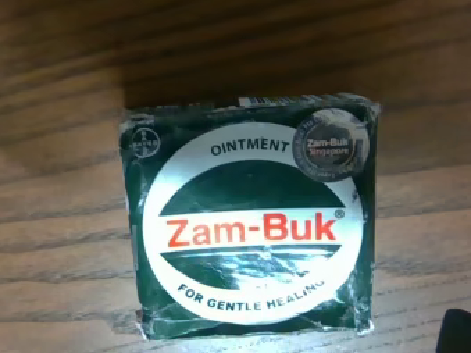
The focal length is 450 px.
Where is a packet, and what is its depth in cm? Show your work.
Position in the image: (250, 167)
Edge pixels: (129, 219), (375, 212)
Span in the image = sqrt((375 - 129)**2 + (219 - 212)**2) = 246 px
Actual span ~ 6.2 cm
Distance = focal length * actual span / span in the image = 450 * 6.2 / 246 = 11.3 cm
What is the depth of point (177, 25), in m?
0.125
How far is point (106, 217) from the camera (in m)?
0.142
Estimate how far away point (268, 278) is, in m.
0.117
